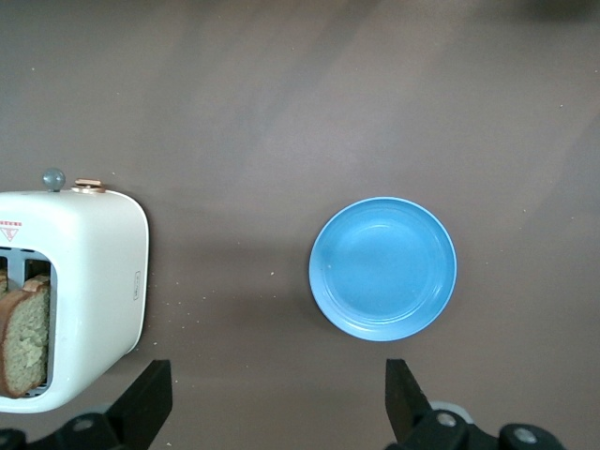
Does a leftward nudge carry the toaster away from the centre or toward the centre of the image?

away from the centre

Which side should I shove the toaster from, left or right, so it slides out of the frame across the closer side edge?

right

